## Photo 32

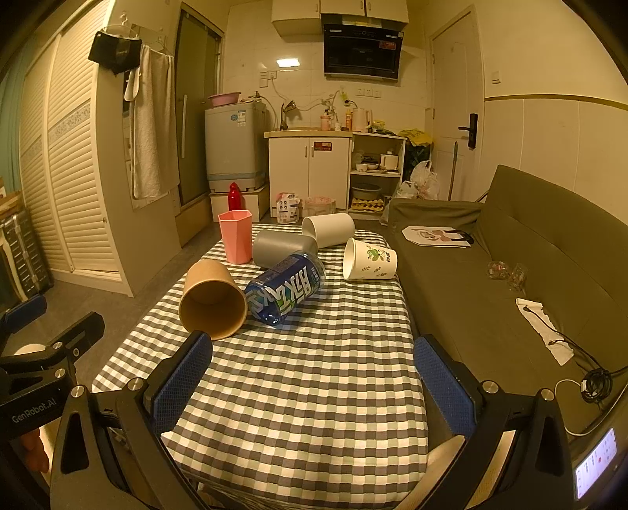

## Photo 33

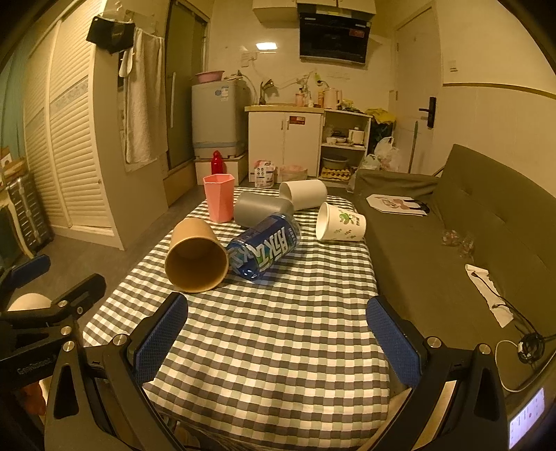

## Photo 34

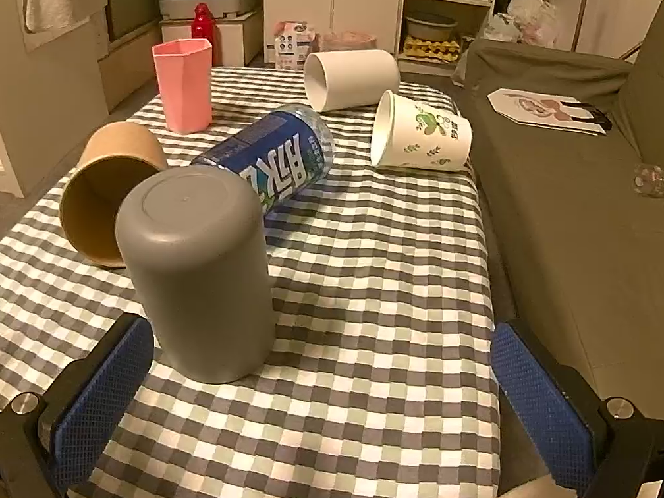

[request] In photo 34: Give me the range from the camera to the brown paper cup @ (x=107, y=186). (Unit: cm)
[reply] 30.5 cm.
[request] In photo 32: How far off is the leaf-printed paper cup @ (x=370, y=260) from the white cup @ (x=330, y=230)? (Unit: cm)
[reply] 14.4 cm.
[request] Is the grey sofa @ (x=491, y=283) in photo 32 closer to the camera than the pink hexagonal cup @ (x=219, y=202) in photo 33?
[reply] No.
